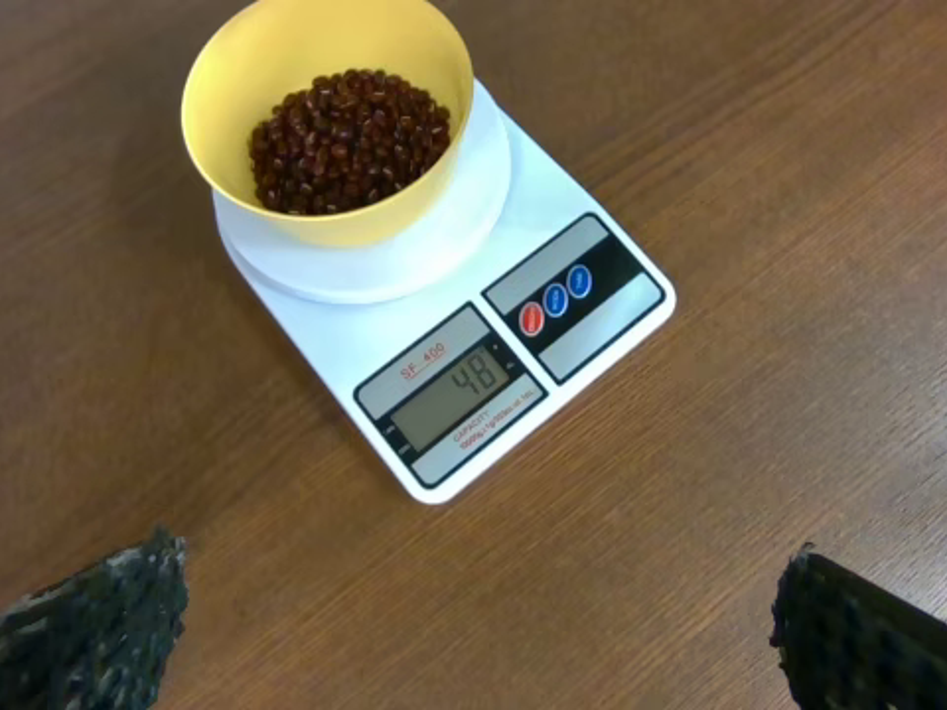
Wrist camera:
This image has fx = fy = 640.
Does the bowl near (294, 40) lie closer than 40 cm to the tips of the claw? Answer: yes
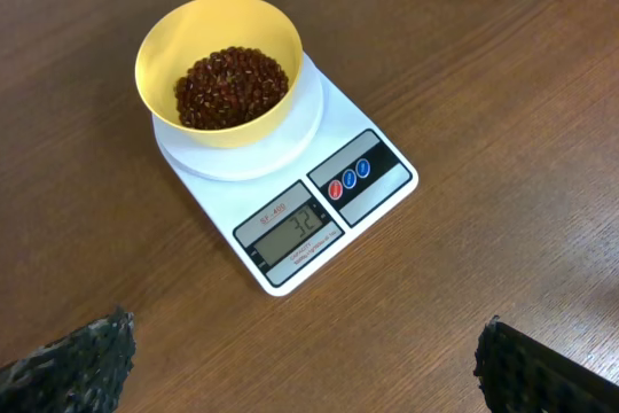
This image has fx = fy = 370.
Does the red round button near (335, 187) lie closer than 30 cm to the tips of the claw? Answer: yes
